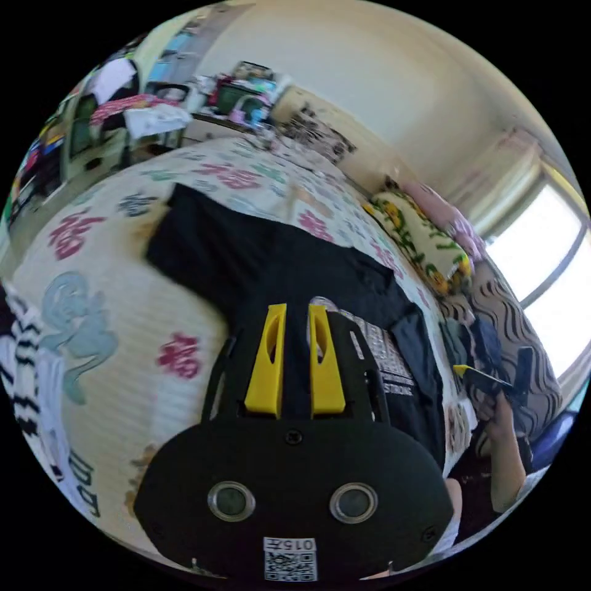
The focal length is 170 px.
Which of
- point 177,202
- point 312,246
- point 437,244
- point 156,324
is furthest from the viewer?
point 437,244

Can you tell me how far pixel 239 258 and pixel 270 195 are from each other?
409mm

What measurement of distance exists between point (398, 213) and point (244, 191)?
1.490 meters

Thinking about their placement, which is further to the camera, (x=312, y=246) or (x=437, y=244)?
(x=437, y=244)

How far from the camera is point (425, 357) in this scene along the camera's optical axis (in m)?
0.503

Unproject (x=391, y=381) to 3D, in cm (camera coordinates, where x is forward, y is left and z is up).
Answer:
(38.5, -24.3, -20.3)

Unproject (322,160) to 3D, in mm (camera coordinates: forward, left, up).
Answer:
(1410, -246, 1443)

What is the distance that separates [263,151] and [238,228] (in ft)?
3.919

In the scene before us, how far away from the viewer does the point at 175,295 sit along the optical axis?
239 millimetres

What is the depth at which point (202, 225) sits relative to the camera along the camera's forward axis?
0.326 m

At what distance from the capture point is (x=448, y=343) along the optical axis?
0.841 metres

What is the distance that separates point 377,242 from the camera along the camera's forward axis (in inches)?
37.81

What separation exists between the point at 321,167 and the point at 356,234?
44.55 inches

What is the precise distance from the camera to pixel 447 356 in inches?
31.25

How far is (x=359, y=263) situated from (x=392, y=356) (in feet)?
1.142

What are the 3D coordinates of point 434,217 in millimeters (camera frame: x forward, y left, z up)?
(1235, -1313, 817)

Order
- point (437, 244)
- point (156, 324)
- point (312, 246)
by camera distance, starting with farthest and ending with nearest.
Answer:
point (437, 244) → point (312, 246) → point (156, 324)

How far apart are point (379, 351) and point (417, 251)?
1325 millimetres

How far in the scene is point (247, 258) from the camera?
341mm

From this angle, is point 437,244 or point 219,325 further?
point 437,244

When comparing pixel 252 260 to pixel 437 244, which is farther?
pixel 437 244

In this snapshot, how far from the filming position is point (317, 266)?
1.529 feet

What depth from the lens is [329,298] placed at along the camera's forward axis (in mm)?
425
